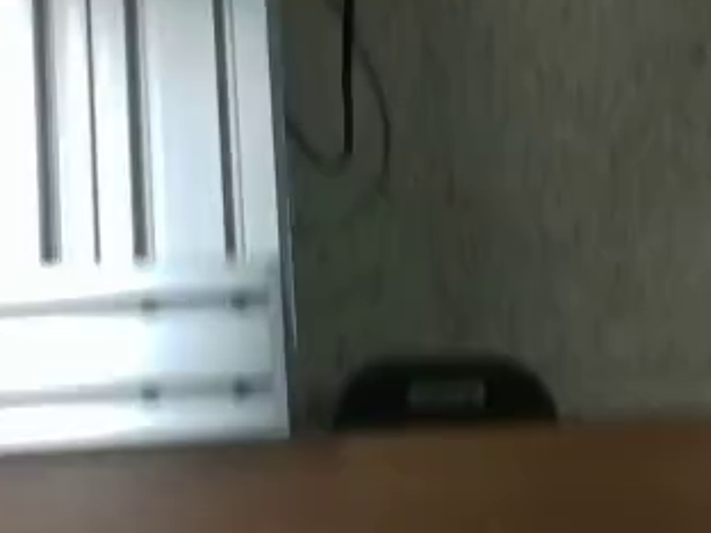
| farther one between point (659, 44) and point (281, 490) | point (659, 44) |
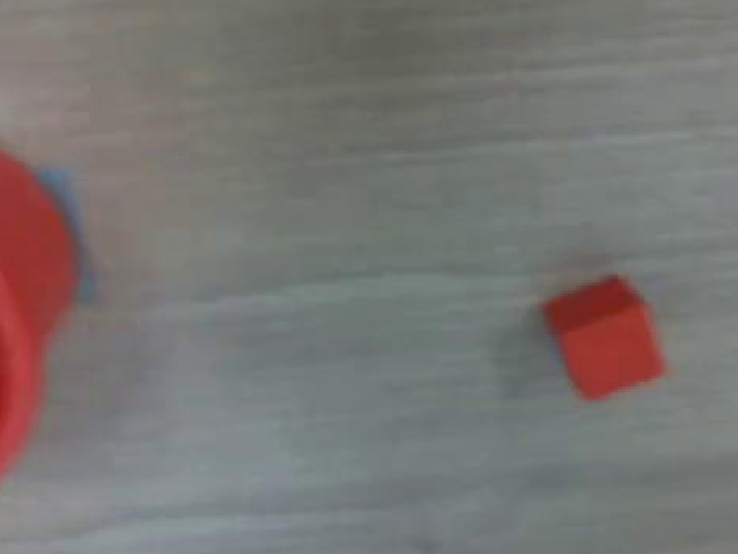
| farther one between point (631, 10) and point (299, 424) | point (299, 424) |
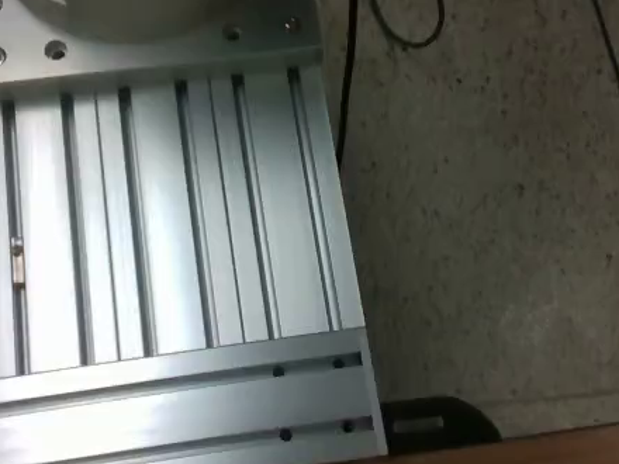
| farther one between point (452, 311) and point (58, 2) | point (452, 311) |
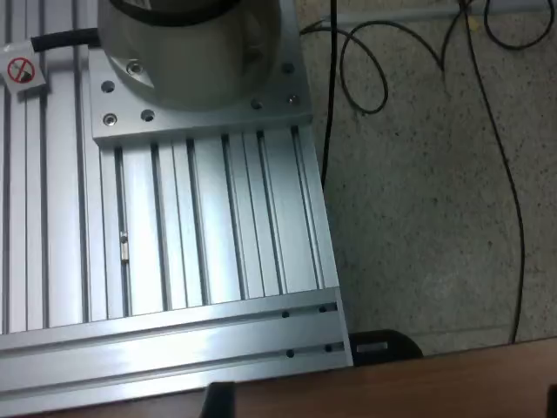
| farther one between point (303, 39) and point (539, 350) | point (303, 39) |
